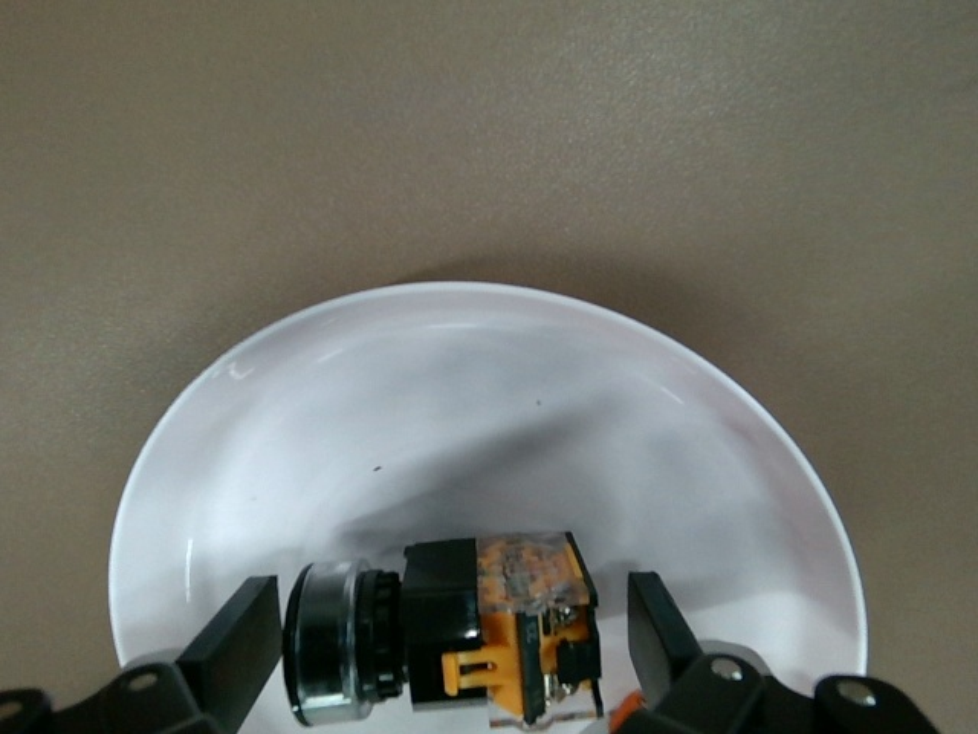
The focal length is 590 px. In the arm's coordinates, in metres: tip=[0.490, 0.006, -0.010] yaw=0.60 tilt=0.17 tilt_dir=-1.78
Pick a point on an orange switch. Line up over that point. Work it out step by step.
Orange switch: pixel (460, 627)
Going straight down, the gripper lands at: (453, 584)
Error right in the picture: about 0.008 m
Error up in the picture: about 0.014 m (measured parallel to the ground, though from here the point appears below the landing spot)
Picture right, in the arm's axes = (cos(yaw), sin(yaw)) = (cos(0.60), sin(0.60)) = (0.825, 0.565)
Picture up, in the arm's axes = (-sin(yaw), cos(yaw)) = (-0.565, 0.825)
Move = error right * picture right + error up * picture up = 0.008 * (0.825, 0.565) + 0.014 * (-0.565, 0.825) = (-0.001, 0.016) m
Target = tip + move = (0.490, 0.006) + (-0.001, 0.016) = (0.489, 0.022) m
Length of the move = sqrt((-0.001)^2 + 0.016^2) = 0.016 m
Lined up to begin with (within 0.02 m)? 0.016 < 0.02, so yes
